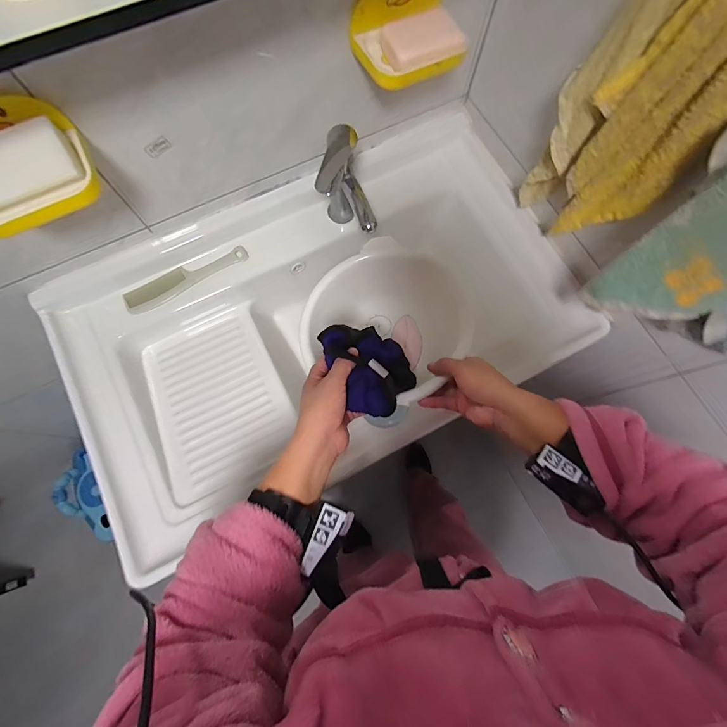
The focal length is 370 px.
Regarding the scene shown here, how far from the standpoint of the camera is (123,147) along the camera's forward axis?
46.2 cm

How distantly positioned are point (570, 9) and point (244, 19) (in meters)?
0.421

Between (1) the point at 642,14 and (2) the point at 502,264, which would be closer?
(1) the point at 642,14

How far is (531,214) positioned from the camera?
2.167 feet

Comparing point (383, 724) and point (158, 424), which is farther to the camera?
point (158, 424)

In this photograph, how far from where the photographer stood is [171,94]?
46.2cm

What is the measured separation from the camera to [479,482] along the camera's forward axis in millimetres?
1347

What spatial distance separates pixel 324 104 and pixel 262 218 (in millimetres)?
211

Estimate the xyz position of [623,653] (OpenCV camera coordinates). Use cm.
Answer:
(15.0, 16.8, 21.3)

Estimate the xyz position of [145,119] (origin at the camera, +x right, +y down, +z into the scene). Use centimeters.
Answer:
(-27.2, -30.5, 46.1)

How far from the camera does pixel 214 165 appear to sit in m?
0.556

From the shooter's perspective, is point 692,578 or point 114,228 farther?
point 114,228

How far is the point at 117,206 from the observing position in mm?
534

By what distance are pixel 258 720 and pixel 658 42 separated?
623 millimetres

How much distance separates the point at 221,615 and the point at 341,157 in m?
0.537

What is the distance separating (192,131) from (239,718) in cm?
61.6

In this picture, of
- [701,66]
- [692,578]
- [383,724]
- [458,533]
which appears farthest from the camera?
[458,533]

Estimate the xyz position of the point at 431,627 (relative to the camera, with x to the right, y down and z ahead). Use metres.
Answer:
(0.045, 0.174, 0.243)

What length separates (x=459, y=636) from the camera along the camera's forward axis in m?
0.233

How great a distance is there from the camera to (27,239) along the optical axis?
1.680 ft

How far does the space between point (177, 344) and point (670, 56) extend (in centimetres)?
75.4

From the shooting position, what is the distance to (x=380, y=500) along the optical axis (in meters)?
1.313

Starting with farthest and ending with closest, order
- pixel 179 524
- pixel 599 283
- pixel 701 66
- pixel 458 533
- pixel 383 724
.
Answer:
pixel 458 533, pixel 179 524, pixel 599 283, pixel 701 66, pixel 383 724
